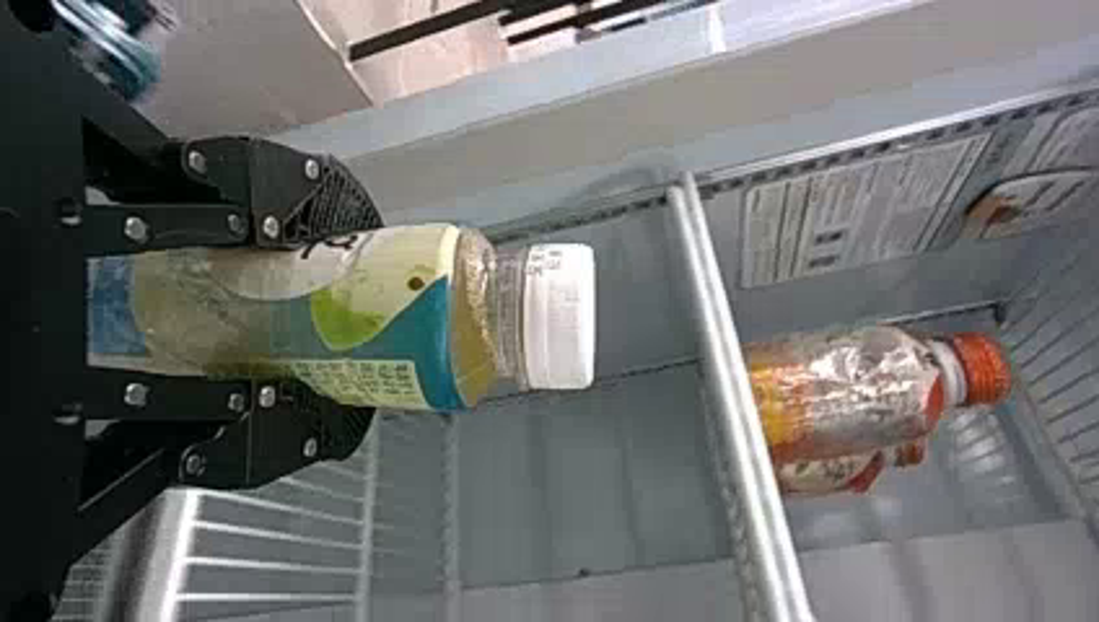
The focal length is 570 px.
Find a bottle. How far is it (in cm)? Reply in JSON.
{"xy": [403, 317], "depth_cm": 13.9}
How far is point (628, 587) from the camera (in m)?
0.524
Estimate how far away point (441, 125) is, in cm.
29.0
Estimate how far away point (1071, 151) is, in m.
0.342
